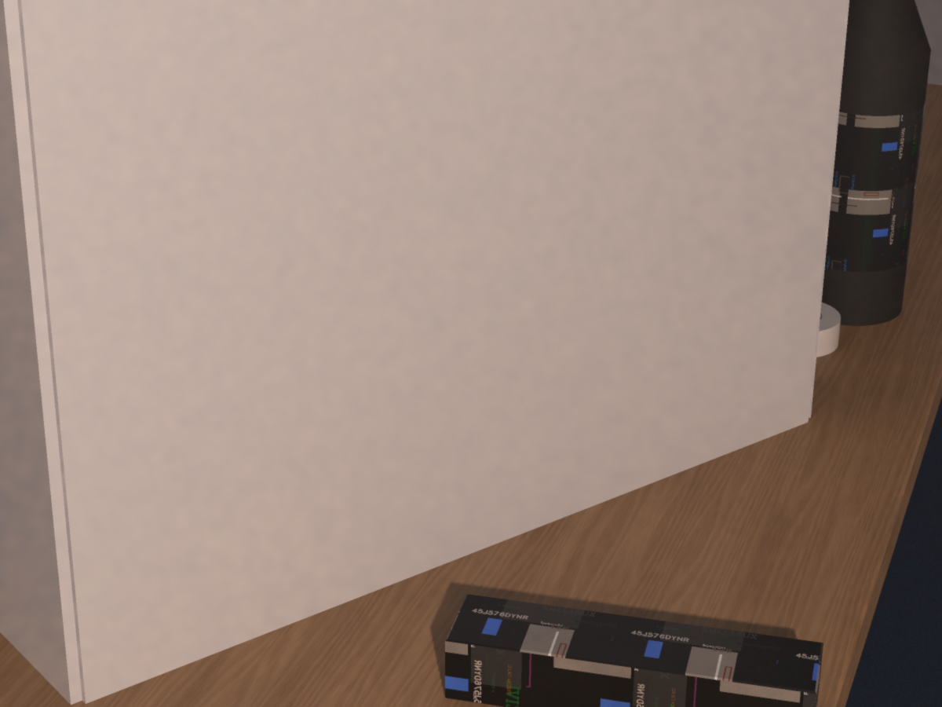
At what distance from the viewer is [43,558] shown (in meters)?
0.91

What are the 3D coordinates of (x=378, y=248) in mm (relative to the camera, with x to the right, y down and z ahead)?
(-45, -51, 944)

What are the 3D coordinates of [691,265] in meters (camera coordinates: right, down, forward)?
(0.123, -0.049, 1.088)

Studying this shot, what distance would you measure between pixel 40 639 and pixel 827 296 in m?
0.62

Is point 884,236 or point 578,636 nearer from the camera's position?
point 578,636

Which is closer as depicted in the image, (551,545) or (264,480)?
(264,480)

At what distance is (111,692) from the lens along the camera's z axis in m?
0.94

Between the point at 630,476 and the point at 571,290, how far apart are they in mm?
138

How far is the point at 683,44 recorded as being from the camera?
102.3 centimetres

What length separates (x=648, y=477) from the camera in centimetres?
112.7

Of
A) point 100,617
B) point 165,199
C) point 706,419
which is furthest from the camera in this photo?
point 706,419

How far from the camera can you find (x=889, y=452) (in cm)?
116.8

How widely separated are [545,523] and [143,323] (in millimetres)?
304

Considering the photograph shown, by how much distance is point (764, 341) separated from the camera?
1150 mm

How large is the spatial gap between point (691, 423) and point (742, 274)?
0.09 meters

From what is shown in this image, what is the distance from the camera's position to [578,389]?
106.5 cm

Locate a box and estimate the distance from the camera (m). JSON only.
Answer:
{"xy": [618, 661], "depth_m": 0.907}

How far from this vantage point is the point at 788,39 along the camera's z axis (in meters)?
1.07
